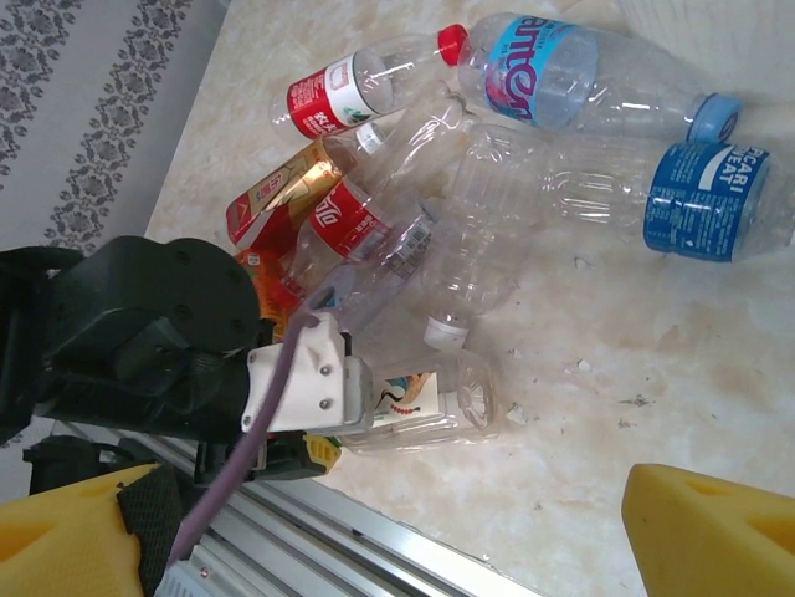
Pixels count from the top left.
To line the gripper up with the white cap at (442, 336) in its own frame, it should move 0.03 metres right and 0.10 metres down.
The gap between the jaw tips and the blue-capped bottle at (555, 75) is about 0.31 metres.
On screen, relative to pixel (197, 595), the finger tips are higher.
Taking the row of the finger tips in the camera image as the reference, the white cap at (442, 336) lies above it.
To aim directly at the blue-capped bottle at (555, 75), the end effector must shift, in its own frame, up.
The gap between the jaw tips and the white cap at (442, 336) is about 0.27 metres.
